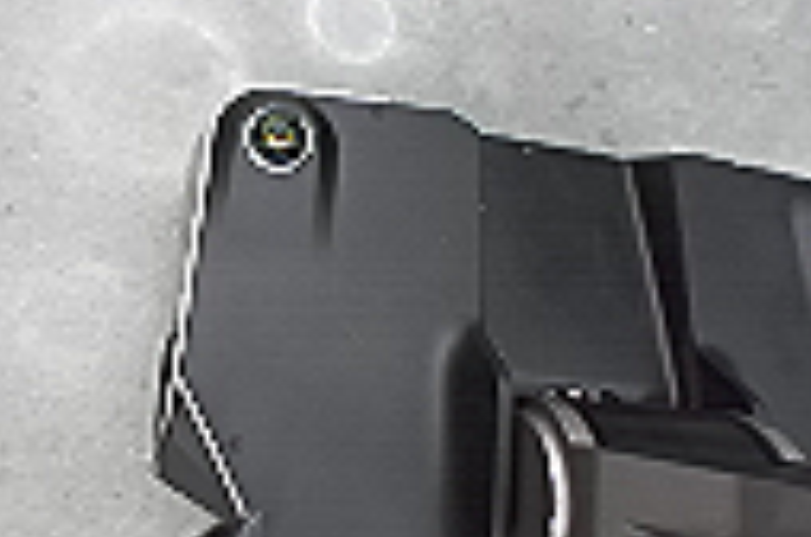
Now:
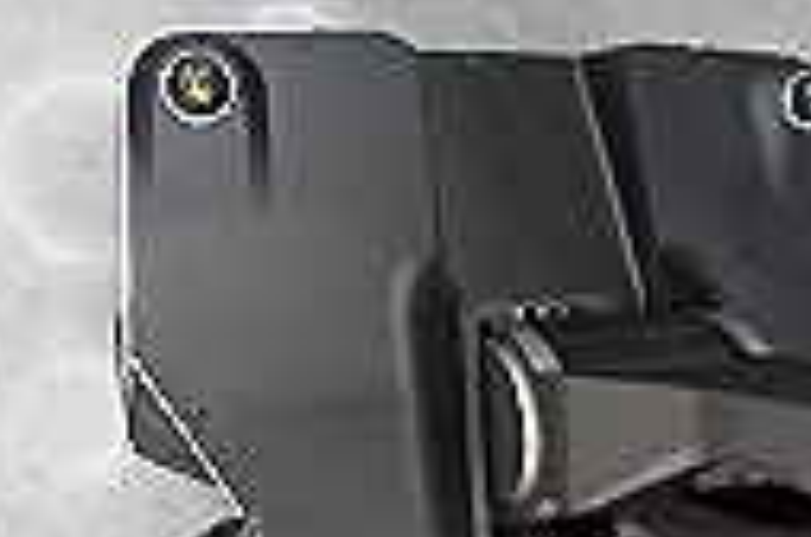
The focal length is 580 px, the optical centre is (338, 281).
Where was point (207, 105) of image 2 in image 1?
[282, 156]
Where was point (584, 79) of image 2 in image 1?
[633, 181]
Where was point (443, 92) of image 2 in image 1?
[499, 174]
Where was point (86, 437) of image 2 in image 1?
[102, 459]
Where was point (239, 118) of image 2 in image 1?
[310, 170]
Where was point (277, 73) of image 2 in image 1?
[351, 137]
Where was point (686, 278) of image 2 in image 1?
[721, 381]
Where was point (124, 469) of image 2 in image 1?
[133, 499]
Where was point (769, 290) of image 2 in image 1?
[804, 406]
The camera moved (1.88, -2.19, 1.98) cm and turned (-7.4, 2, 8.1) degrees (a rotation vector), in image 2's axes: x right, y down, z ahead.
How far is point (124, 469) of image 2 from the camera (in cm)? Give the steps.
In image 1: (133, 499)
Lens distortion: small
Without the rotation = (133, 499) rotated by (7.4, -2, -8.1) degrees = (146, 446)
Shift in y = 446 - 469 = -23 px
Pixels from centre = 446 - 281 = 165 px
Depth = (focal length × move down - pixels from centre × move ahead) / shift = (580 × (-2.19) - 165 × 1.98) / (-23) = (-1270.2 - 326.7) / (-23) = -1596.9 / (-23) = 69.4 cm
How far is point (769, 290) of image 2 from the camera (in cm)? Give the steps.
In image 1: (804, 406)
Lens distortion: small
Without the rotation = (804, 406) rotated by (7.4, -2, -8.1) degrees = (774, 265)
Shift in y = 265 - 290 = -25 px
Pixels from centre = 265 - 281 = -16 px
Depth = (focal length × move down - pixels from centre × move ahead) / shift = (580 × (-2.19) - (-16) × 1.98) / (-25) = (-1270.2 - (-31.68)) / (-25) = -1238.52 / (-25) = 49.5 cm
